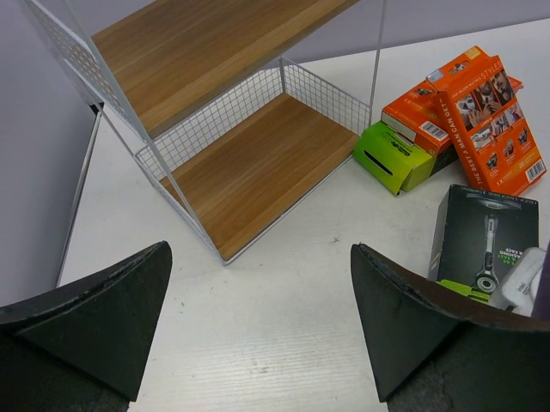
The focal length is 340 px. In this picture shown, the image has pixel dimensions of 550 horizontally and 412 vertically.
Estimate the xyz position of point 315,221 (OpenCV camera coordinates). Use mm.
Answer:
(60, 17, 481)

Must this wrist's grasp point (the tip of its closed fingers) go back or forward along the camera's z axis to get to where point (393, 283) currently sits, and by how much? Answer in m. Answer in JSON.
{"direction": "back", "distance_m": 0.052}

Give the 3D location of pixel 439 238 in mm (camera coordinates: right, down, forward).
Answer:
(200, 34, 405)

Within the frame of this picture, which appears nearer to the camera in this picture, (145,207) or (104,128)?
(145,207)

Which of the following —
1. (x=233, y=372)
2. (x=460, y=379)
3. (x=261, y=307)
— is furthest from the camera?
(x=261, y=307)

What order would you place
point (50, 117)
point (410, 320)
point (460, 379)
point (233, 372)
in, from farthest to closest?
point (50, 117) → point (233, 372) → point (410, 320) → point (460, 379)

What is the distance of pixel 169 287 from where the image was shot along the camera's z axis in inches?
17.89

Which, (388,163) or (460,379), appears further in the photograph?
(388,163)

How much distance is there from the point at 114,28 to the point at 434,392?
42.7 cm

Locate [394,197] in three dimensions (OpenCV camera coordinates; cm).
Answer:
(17.4, -1.7, 48.5)

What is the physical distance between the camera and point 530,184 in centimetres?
44.5

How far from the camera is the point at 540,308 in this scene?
0.171m

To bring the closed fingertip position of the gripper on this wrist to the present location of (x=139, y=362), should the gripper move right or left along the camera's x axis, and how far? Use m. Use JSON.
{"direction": "left", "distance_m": 0.041}

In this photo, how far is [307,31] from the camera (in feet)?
1.008

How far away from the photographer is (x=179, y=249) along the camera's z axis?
485 millimetres

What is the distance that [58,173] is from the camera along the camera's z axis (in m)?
0.579

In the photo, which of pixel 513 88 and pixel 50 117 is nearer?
pixel 513 88

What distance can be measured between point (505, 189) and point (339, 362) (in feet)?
1.002

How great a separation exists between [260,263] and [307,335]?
0.363 feet

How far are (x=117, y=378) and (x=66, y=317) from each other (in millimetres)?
36

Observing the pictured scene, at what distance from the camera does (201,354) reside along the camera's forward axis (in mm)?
403

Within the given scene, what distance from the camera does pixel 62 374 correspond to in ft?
0.240

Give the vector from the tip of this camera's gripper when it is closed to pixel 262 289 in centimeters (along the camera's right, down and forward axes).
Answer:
(-0.9, 8.6, 28.7)

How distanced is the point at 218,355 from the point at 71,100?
570 millimetres

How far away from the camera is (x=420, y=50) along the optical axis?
0.656 metres

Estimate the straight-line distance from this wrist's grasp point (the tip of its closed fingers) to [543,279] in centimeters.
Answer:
15.4
